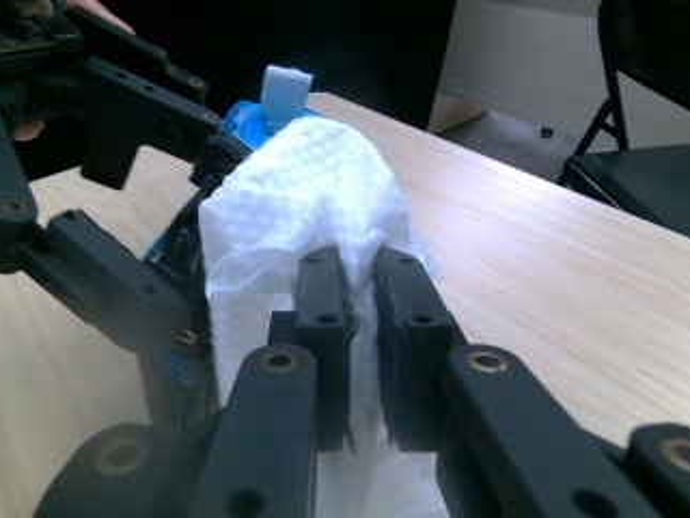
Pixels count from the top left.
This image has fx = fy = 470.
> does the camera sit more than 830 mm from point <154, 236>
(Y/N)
N.
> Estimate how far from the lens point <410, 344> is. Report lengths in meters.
I'd estimate 0.071 m.
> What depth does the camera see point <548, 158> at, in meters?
Close to 1.801 m.
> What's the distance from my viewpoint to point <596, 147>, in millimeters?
1234 mm from the camera.
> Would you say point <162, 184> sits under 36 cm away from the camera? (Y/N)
N.
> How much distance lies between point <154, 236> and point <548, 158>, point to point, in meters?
I'd say 1.716 m.
